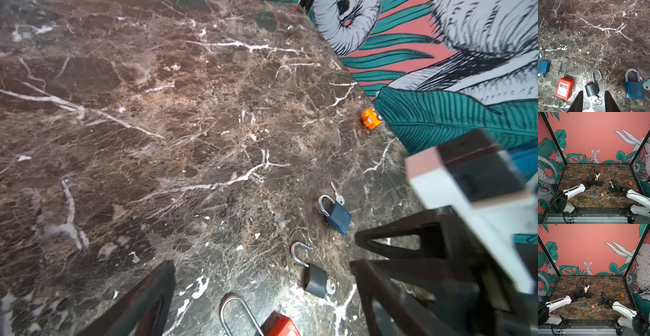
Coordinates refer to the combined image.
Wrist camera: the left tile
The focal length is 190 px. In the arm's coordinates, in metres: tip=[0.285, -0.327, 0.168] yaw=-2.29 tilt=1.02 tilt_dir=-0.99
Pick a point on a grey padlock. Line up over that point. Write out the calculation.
Grey padlock: pixel (316, 278)
Going straight down, the gripper lands at: (208, 272)
Error right in the image ≈ 0.137 m
Error up in the image ≈ -0.009 m
Image right, in the arm's axes = (cos(yaw), sin(yaw)) = (cos(-2.29), sin(-2.29)) = (-0.659, -0.752)
Image up, in the arm's axes = (-sin(yaw), cos(yaw)) = (0.752, -0.659)
Move = error right × image right + error up × image up = 0.137 × (-0.659, -0.752) + (-0.009) × (0.752, -0.659) = (-0.097, -0.097) m
New position = tip + move = (0.285, -0.327) + (-0.097, -0.097) = (0.188, -0.424) m
Distance to move = √((-0.097)² + (-0.097)²) = 0.137 m
Lined up to begin with (within 0.02 m)? 0.137 ≥ 0.02, so no
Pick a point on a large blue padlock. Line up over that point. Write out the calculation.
Large blue padlock: pixel (337, 215)
Going straight down, the gripper lands at: (208, 272)
Error right in the image ≈ 0.190 m
Error up in the image ≈ 0.073 m
Image right, in the arm's axes = (cos(yaw), sin(yaw)) = (cos(-2.29), sin(-2.29)) = (-0.659, -0.752)
Image up, in the arm's axes = (-sin(yaw), cos(yaw)) = (0.752, -0.659)
Move = error right × image right + error up × image up = 0.190 × (-0.659, -0.752) + 0.073 × (0.752, -0.659) = (-0.070, -0.191) m
New position = tip + move = (0.285, -0.327) + (-0.070, -0.191) = (0.215, -0.518) m
Distance to move = √((-0.070)² + (-0.191)²) = 0.203 m
Lined up to begin with (within 0.02 m)? 0.203 ≥ 0.02, so no
